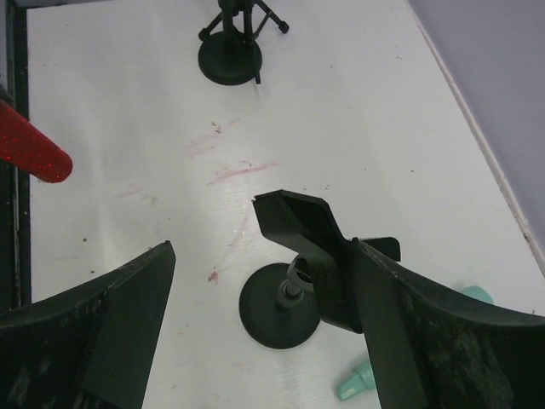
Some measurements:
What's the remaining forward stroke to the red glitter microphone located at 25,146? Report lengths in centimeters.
14 centimeters more.
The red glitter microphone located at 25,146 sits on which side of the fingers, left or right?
Easy: left.
